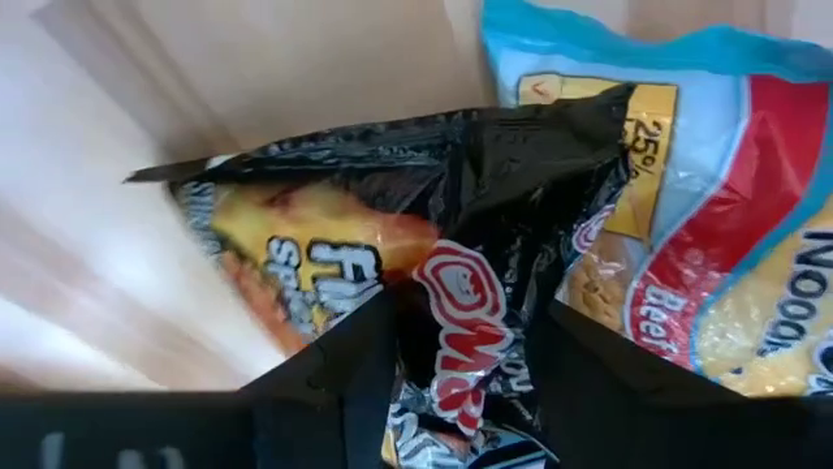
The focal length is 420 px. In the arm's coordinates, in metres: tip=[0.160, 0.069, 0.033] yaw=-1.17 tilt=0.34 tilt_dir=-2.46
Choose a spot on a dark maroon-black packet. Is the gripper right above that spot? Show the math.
Dark maroon-black packet: at (391, 248)
Spot straight below the gripper: (462, 308)
Offset right in the picture: about -0.017 m
Offset up in the picture: about 0.024 m
Picture right, in the arm's axes = (cos(yaw), sin(yaw)) = (cos(-1.17), sin(-1.17)) = (0.390, -0.921)
Picture up, in the arm's axes = (-sin(yaw), cos(yaw)) = (0.921, 0.390)
Move = offset right * picture right + offset up * picture up = -0.017 * (0.390, -0.921) + 0.024 * (0.921, 0.390) = (0.015, 0.025) m
Target = tip + move = (0.160, 0.069) + (0.015, 0.025) = (0.175, 0.094) m
Length of the move = sqrt(0.015^2 + 0.025^2) = 0.029 m
Lined up (within 0.02 m)? 0.029 >= 0.02, so no
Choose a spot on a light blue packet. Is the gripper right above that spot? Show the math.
Light blue packet: at (730, 233)
Spot straight below the gripper: (462, 308)
Offset right in the picture: about 0.058 m
Offset up in the picture: about 0.026 m
Picture right, in the arm's axes = (cos(yaw), sin(yaw)) = (cos(-1.17), sin(-1.17)) = (0.390, -0.921)
Picture up, in the arm's axes = (-sin(yaw), cos(yaw)) = (0.921, 0.390)
Move = offset right * picture right + offset up * picture up = 0.058 * (0.390, -0.921) + 0.026 * (0.921, 0.390) = (0.047, -0.043) m
Target = tip + move = (0.160, 0.069) + (0.047, -0.043) = (0.207, 0.026) m
Length of the move = sqrt(0.047^2 + (-0.043)^2) = 0.064 m
Lined up (within 0.02 m)? 0.064 >= 0.02, so no
